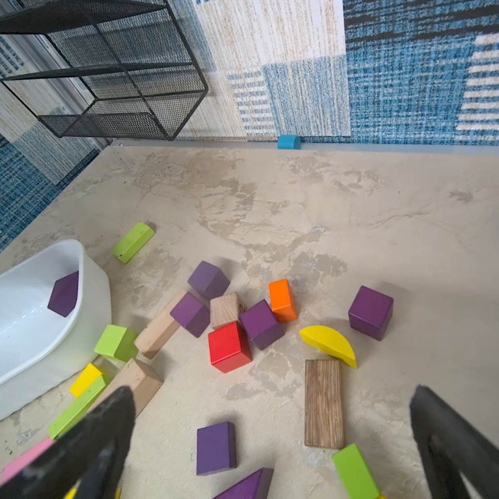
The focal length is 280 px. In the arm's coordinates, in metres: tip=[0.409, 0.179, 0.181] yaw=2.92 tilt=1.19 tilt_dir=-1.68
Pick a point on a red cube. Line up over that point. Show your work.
Red cube: at (229, 349)
Where the gripper would land: (330, 459)
Offset right in the image ≈ -0.083 m
Offset up in the image ≈ 0.080 m
Image right, in the arm's axes = (cos(yaw), sin(yaw)) = (cos(2.92), sin(2.92)) = (-0.976, 0.220)
Image up, in the arm's axes = (-sin(yaw), cos(yaw)) = (-0.220, -0.976)
Move = offset right × image right + offset up × image up = -0.083 × (-0.976, 0.220) + 0.080 × (-0.220, -0.976) = (0.063, -0.096) m
New position = tip + move = (0.409, 0.179) + (0.063, -0.096) = (0.472, 0.083) m
Distance to move = √(0.063² + (-0.096)²) = 0.115 m
Lined up to begin with (within 0.02 m)? 0.115 ≥ 0.02, so no
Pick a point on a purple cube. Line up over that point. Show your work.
Purple cube: at (371, 309)
Where the gripper would land: (330, 459)
Offset right in the image ≈ 0.047 m
Offset up in the image ≈ 0.099 m
Image right, in the arm's axes = (cos(yaw), sin(yaw)) = (cos(2.92), sin(2.92)) = (-0.976, 0.220)
Image up, in the arm's axes = (-sin(yaw), cos(yaw)) = (-0.220, -0.976)
Move = offset right × image right + offset up × image up = 0.047 × (-0.976, 0.220) + 0.099 × (-0.220, -0.976) = (-0.068, -0.086) m
New position = tip + move = (0.409, 0.179) + (-0.068, -0.086) = (0.341, 0.093) m
Distance to move = √((-0.068)² + (-0.086)²) = 0.110 m
Lined up to begin with (within 0.02 m)? 0.110 ≥ 0.02, so no
